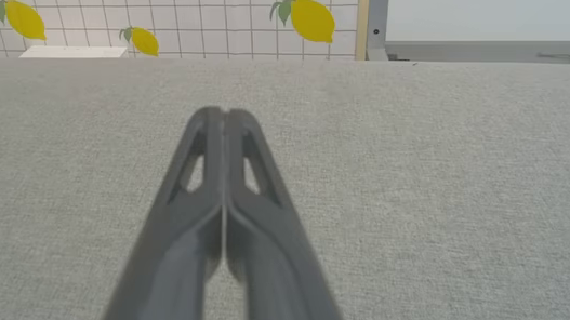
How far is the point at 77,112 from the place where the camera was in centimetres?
41.3

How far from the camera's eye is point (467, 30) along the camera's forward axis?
3.771 ft

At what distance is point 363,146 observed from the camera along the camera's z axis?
0.38 m

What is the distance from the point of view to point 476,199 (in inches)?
13.28

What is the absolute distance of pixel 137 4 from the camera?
0.99 m

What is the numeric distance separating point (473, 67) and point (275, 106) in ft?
0.63

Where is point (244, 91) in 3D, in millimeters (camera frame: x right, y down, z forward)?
(-33, -57, 448)

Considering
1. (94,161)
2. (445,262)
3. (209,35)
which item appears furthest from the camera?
(209,35)

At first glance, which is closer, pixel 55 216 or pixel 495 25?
pixel 55 216

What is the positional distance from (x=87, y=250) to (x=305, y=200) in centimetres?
13.0

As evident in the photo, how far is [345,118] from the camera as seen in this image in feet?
1.35

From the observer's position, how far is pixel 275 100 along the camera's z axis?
434mm

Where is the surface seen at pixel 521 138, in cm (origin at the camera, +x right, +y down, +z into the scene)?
(15.9, -1.6, 39.2)

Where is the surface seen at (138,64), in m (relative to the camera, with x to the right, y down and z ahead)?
(-0.143, -0.093, 0.509)

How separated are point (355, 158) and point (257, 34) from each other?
688mm

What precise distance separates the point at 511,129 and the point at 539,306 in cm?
15.7

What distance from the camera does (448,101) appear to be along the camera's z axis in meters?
0.44

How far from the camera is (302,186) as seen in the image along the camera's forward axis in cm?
34.3

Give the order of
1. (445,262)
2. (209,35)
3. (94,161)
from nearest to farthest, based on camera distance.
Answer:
1. (445,262)
2. (94,161)
3. (209,35)

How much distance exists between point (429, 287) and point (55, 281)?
0.19m

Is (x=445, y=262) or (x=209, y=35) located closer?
(x=445, y=262)

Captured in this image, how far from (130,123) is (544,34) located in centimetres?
100.9
